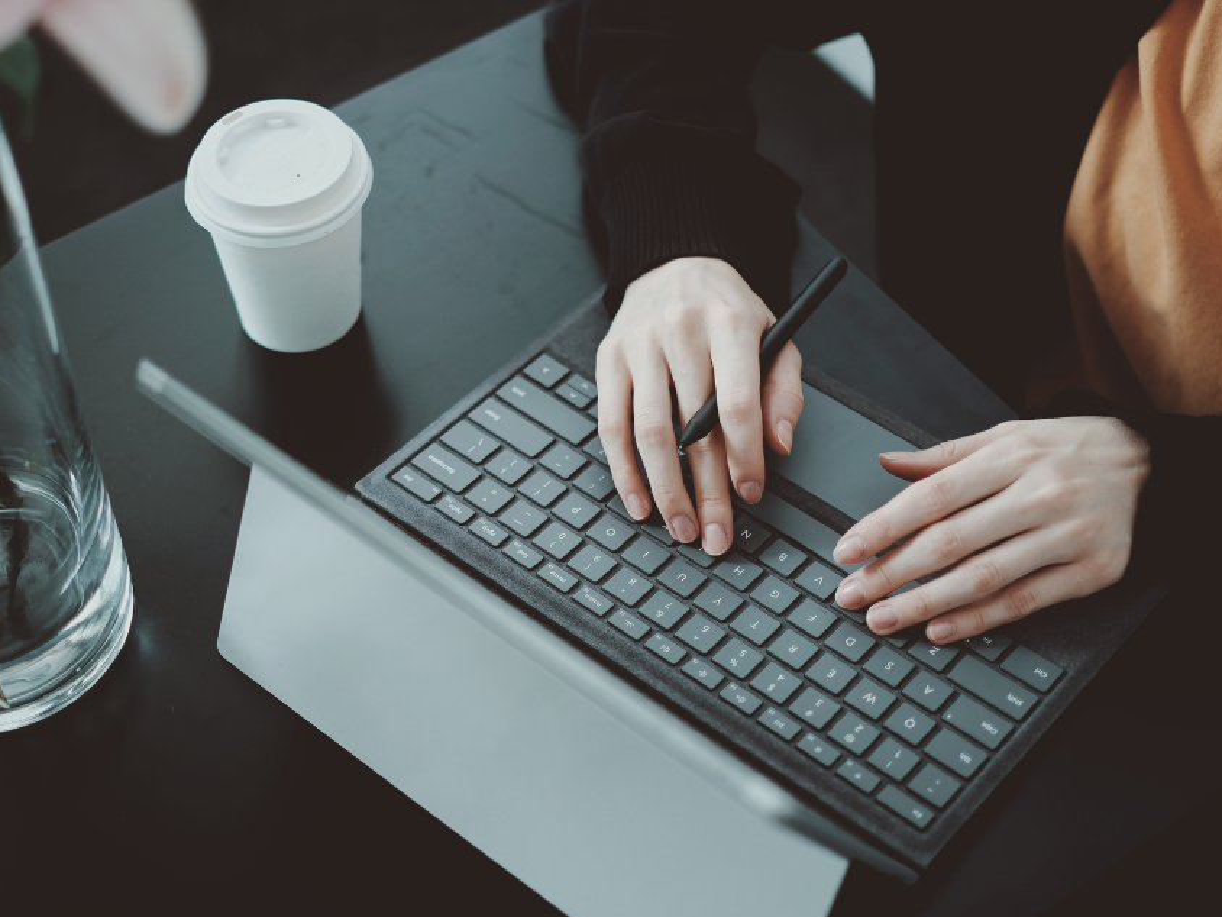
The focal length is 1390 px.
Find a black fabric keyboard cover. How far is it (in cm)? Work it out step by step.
Position in the image: (689, 698)
Edge pixels: (387, 461), (1044, 729)
Apparent span = √((1044 - 387)² + (729 - 461)²) = 710 px
Actual span ≈ 28.2 cm
Distance from the camera = focal length × actual span / apparent span = 1390 × 28.2 / 710 = 55.2 cm
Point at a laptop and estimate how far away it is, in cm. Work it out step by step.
Position in the image: (704, 614)
Edge pixels: (148, 370), (1030, 748)
Apparent span = √((1030 - 148)² + (748 - 370)²) = 960 px
Actual span ≈ 38.0 cm
Distance from the camera = focal length × actual span / apparent span = 1390 × 38.0 / 960 = 55.0 cm
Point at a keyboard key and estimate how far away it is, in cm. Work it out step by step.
Position in the image: (546, 410)
Edge pixels: (504, 386), (591, 433)
Apparent span = √((591 - 504)² + (433 - 386)²) = 99 px
Actual span ≈ 4.4 cm
Distance from the camera = focal length × actual span / apparent span = 1390 × 4.4 / 99 = 61.8 cm
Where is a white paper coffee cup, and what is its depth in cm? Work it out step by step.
Position in the image: (284, 219)
Edge pixels: (267, 100), (309, 349)
Apparent span = √((309 - 267)² + (349 - 100)²) = 253 px
Actual span ≈ 10.7 cm
Distance from the camera = focal length × actual span / apparent span = 1390 × 10.7 / 253 = 58.8 cm
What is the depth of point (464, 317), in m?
0.673
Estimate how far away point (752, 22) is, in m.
0.790
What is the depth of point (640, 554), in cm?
57.5
